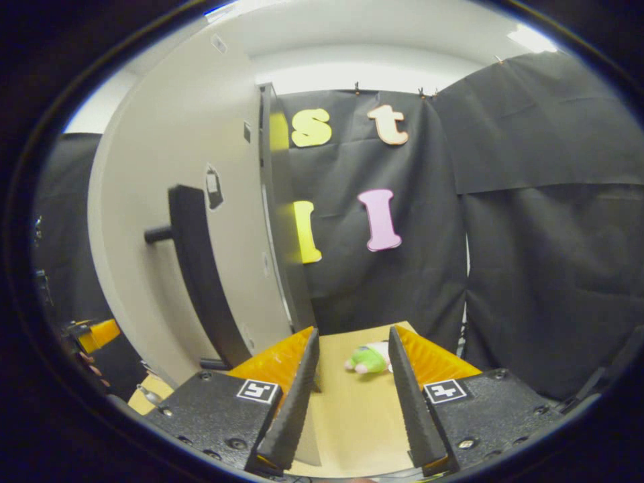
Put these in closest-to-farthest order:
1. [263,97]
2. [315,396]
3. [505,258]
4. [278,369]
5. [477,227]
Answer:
[278,369]
[263,97]
[315,396]
[505,258]
[477,227]

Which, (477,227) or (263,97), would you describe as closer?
(263,97)

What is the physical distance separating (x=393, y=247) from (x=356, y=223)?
20.6cm

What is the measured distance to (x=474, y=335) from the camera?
32.96 inches

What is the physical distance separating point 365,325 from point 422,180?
0.848m

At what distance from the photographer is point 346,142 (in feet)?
2.909

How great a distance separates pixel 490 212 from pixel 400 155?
1.598 ft

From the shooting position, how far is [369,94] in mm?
839

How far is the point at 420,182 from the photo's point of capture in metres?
0.868

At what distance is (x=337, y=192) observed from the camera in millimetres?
916

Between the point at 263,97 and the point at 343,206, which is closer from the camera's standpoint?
the point at 263,97

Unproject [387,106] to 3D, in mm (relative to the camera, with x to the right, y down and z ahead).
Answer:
(292, -767, 831)

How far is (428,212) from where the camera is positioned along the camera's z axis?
2.876 feet

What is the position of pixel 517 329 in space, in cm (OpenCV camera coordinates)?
(79.5, 42.2, 53.6)

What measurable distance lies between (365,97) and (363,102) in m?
0.047

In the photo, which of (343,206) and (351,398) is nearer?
(351,398)

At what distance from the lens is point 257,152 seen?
39.6 centimetres

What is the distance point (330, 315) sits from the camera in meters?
0.991

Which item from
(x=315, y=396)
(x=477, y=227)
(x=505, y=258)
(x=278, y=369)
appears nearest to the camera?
(x=278, y=369)

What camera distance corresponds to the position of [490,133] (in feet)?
1.698

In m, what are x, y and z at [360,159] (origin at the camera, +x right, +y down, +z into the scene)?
(0.161, -0.413, 0.884)

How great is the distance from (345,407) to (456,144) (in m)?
1.198

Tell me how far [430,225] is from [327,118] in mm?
754
